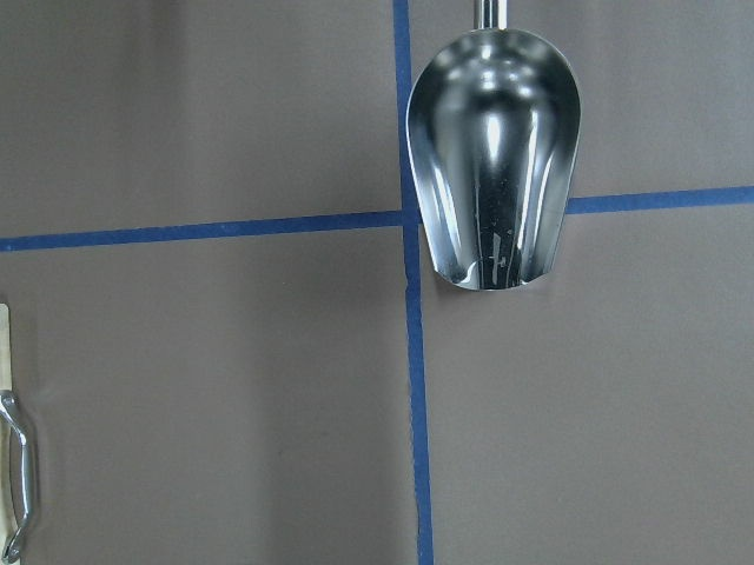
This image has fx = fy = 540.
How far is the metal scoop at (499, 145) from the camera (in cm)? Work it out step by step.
Real span ≈ 9.5 cm
Endpoints: (408, 145), (576, 145)
Span in pixels = 576 - 408 = 168 px
Distance = focal length × real span / span in pixels = 540 × 9.5 / 168 = 30.5 cm
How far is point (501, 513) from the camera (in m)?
0.343
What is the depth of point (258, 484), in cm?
36.4
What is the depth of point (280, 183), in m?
0.365
